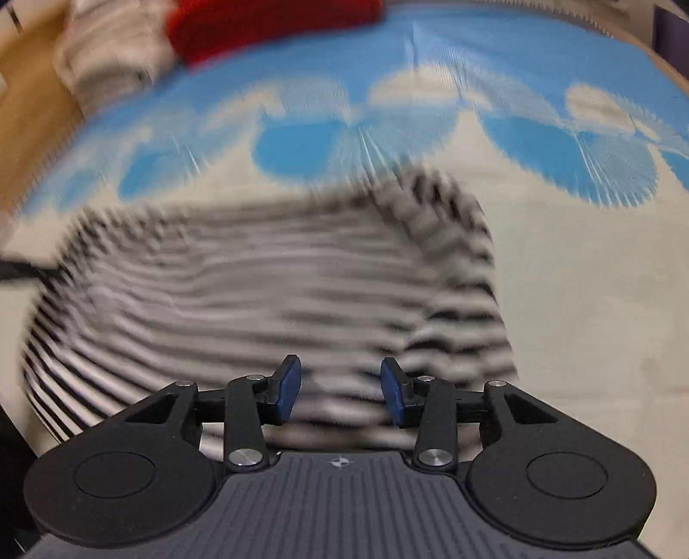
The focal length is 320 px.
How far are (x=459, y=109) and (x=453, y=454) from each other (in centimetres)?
40.8

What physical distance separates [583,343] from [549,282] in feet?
0.18

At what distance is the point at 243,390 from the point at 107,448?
45 millimetres

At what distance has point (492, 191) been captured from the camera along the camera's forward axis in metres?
0.27

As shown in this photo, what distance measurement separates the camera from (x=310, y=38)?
59.1 cm

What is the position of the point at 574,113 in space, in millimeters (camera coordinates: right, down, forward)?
(321, -241, 305)

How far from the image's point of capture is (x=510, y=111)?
0.33 m

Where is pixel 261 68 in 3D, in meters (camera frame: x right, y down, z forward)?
(-0.164, -0.464, 0.547)

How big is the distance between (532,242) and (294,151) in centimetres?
27.9

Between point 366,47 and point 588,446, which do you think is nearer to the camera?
point 588,446

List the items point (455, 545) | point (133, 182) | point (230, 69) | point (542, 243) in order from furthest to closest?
1. point (230, 69)
2. point (133, 182)
3. point (542, 243)
4. point (455, 545)

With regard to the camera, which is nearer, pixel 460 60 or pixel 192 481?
pixel 192 481

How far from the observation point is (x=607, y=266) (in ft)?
0.68

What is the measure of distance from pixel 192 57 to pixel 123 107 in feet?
0.86

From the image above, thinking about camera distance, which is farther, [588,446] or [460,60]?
[460,60]

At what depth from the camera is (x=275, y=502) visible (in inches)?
1.79

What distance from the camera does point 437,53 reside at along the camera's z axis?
43.6 centimetres

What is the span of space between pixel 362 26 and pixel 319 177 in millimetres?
582

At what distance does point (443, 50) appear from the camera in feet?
1.44

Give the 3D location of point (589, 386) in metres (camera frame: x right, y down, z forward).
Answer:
(0.175, 0.068, 0.169)

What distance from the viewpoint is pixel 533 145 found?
0.29 m

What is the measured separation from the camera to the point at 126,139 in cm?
55.0

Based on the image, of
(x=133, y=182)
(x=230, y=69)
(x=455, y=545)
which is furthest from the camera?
(x=230, y=69)
